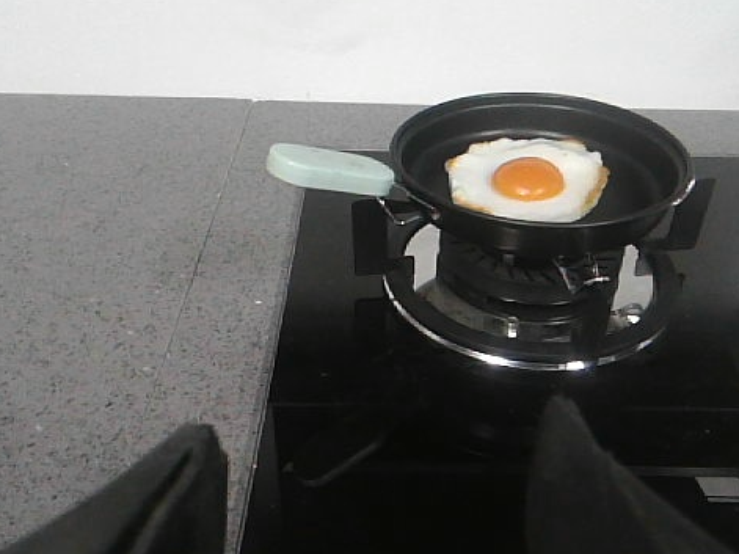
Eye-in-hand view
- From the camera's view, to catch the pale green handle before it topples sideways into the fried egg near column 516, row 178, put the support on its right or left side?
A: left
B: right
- B
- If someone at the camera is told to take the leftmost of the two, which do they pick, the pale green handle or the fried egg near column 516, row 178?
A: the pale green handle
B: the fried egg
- A
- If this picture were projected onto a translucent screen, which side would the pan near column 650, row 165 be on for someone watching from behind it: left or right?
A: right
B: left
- B
